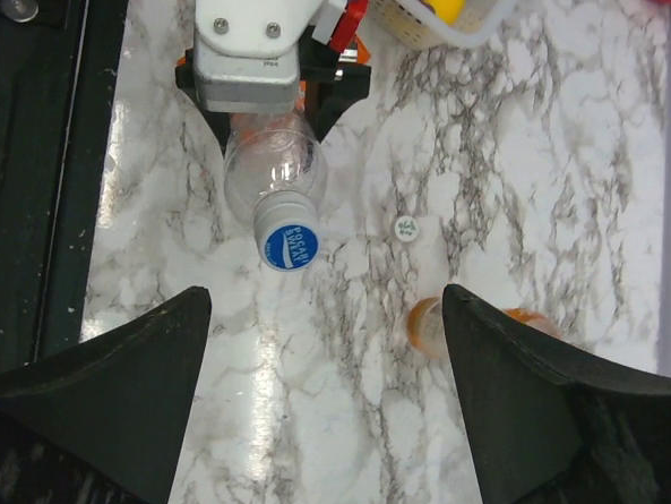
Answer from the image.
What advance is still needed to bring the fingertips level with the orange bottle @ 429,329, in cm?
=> about 13.3 centimeters
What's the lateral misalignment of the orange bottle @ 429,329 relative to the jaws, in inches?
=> 3.7 inches to the right
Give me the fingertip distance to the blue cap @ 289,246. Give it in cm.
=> about 5.0 centimeters
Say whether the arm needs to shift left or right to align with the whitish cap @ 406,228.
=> right
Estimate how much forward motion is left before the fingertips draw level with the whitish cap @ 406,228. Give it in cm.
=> about 24.4 centimeters
